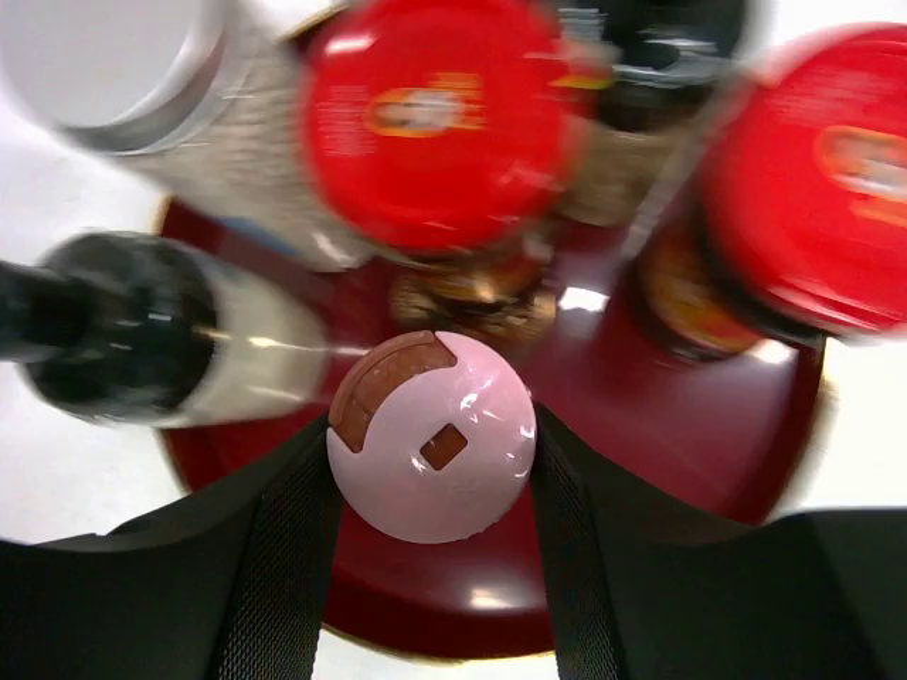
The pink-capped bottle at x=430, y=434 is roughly 0.046 m across.
